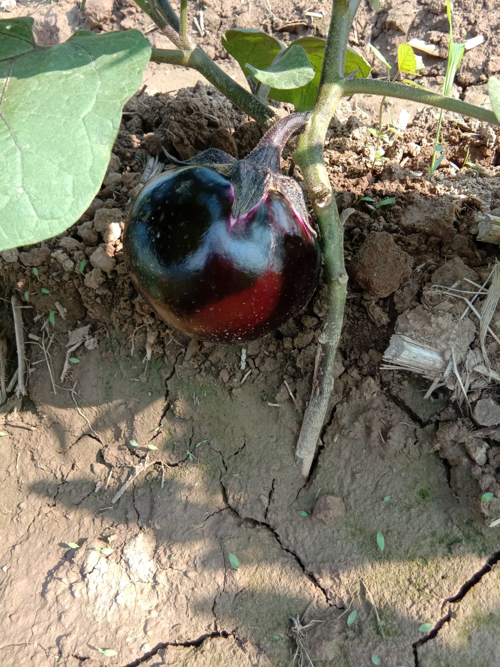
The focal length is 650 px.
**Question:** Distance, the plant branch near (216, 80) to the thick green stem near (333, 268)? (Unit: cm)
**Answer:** 13 centimetres

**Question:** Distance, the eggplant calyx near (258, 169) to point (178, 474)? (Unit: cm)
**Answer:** 19 centimetres

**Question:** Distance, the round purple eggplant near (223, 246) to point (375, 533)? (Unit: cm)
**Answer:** 18 centimetres

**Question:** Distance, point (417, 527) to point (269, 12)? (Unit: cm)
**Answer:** 42 centimetres

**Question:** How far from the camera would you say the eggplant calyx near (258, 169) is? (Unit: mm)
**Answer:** 314 millimetres

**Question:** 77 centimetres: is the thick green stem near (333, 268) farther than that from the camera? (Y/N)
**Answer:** N

